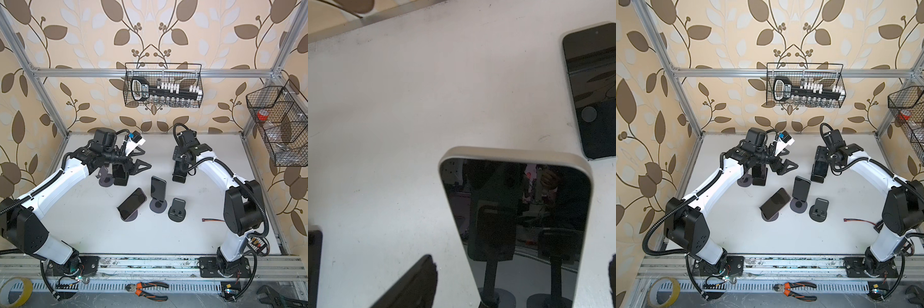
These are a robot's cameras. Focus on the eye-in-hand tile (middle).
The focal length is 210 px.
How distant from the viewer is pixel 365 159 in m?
0.337

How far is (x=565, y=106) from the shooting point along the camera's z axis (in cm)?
23.4

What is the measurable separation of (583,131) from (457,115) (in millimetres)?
160

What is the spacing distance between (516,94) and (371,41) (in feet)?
0.804

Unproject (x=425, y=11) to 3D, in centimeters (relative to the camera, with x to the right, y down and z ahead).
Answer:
(-5.1, -20.0, 34.1)

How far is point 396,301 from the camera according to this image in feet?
0.254

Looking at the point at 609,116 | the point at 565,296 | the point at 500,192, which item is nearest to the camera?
the point at 500,192

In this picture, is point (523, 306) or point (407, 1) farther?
point (407, 1)

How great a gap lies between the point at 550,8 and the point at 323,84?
354mm

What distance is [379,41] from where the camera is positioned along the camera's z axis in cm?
36.4

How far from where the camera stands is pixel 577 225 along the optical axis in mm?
95

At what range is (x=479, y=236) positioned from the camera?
0.125 metres

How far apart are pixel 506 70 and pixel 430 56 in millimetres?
115

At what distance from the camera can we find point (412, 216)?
11.64 inches

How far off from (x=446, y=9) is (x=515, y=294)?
0.347 metres

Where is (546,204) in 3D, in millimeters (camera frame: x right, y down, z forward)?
(40, 22, 94)

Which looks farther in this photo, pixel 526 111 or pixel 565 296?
pixel 526 111

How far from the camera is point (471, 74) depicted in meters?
0.292

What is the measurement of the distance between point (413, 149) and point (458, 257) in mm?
139

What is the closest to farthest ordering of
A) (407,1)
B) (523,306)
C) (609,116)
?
(523,306)
(609,116)
(407,1)

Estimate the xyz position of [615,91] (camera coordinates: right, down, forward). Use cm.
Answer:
(17.5, -6.7, 20.7)

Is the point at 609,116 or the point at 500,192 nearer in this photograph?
the point at 500,192

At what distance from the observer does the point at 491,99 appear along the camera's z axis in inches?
10.82
